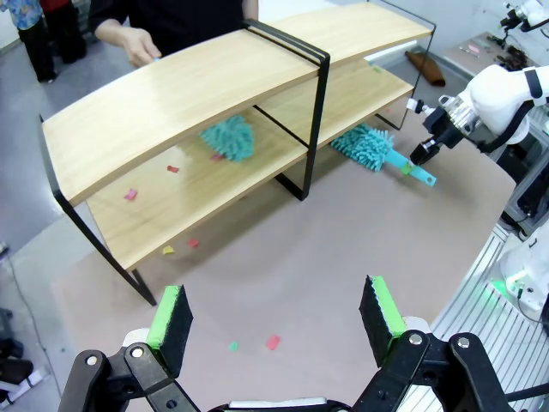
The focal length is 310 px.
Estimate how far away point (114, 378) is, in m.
0.083
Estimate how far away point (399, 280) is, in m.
0.610
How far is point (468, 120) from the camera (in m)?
0.570
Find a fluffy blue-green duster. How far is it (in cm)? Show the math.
Position in the image: (229, 137)
Edges: (215, 149), (252, 130)
Apparent size = √((252 − 215)² + (149 − 130)²) = 42 px
True size ≈ 7.9 cm
Depth = focal length × true size ÷ apparent size = 310 × 7.9 ÷ 42 = 58.3 cm
